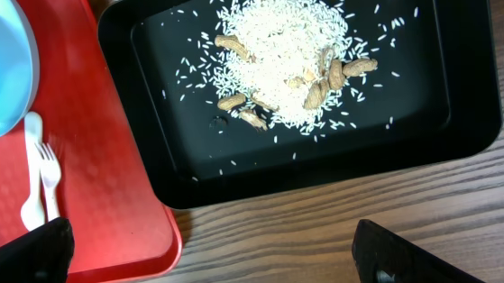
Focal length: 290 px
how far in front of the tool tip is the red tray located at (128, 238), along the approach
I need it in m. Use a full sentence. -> Along the gripper's pointing direction, the red tray located at (128, 238) lies ahead of the fingertips by 0.175 meters.
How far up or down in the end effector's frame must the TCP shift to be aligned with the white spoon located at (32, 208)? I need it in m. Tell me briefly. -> Move the gripper 0.160 meters down.
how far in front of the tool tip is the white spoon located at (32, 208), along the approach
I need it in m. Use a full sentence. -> Along the gripper's pointing direction, the white spoon located at (32, 208) lies ahead of the fingertips by 0.197 meters.
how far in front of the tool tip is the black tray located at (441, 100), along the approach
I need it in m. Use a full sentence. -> Along the gripper's pointing direction, the black tray located at (441, 100) lies ahead of the fingertips by 0.150 meters.
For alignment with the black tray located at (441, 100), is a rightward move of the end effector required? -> Yep
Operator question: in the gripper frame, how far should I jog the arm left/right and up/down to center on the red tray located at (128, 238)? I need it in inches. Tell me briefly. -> Move 3.8 inches left and 7.2 inches down.
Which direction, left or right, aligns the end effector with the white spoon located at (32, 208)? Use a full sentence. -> For alignment with the white spoon located at (32, 208), the direction of travel is left.
